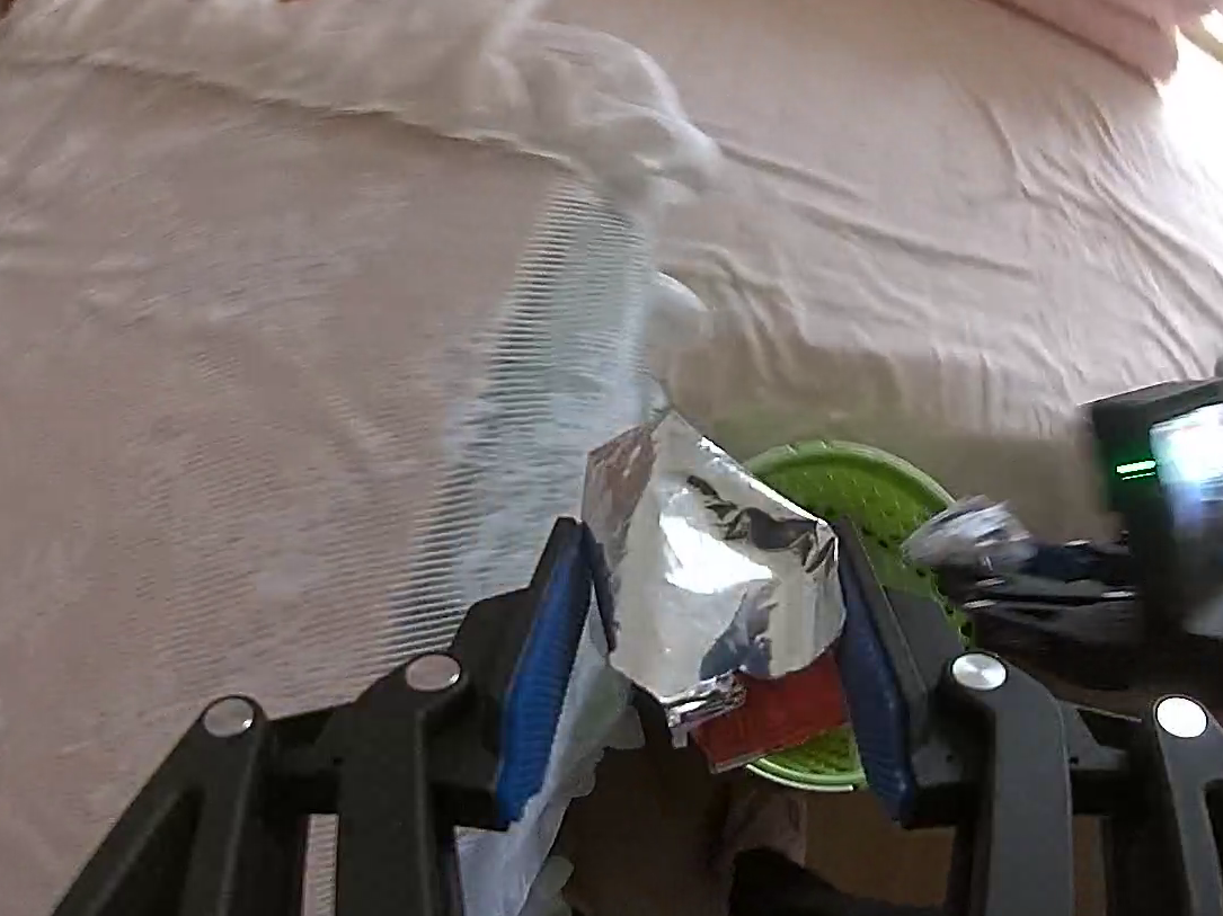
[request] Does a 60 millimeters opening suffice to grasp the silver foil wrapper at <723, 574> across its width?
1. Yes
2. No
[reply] 1.
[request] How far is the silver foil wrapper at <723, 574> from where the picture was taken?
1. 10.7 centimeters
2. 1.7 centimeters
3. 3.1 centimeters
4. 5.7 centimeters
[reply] 1.
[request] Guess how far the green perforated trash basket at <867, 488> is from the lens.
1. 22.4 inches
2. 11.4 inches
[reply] 1.
